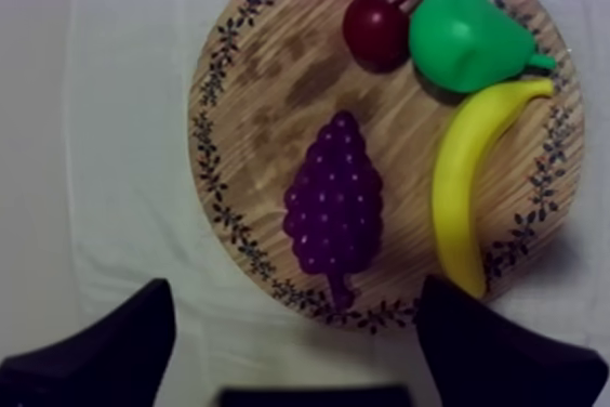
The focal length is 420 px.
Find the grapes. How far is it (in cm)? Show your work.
Location: (334, 211)
Endpoints: (332, 118), (332, 302)
Size in pixels = 302 - 118 = 184 px
Actual size ≈ 13.6 cm
Depth = focal length × actual size / size in pixels = 420 × 13.6 / 184 = 31.0 cm
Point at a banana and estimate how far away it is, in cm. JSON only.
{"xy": [463, 184], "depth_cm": 25.4}
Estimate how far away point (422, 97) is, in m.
0.294
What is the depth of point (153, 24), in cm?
40.0
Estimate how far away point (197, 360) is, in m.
0.427
